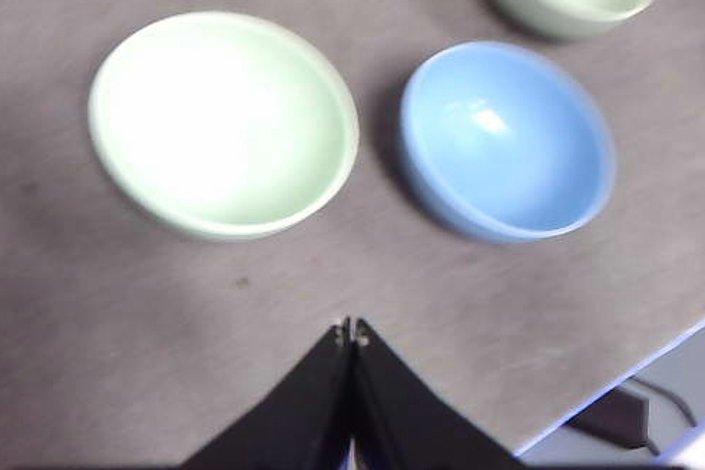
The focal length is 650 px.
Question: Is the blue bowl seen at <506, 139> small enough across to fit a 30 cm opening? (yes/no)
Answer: yes

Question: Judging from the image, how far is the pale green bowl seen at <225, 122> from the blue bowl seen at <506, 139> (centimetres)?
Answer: Around 19.2 cm, point to point.

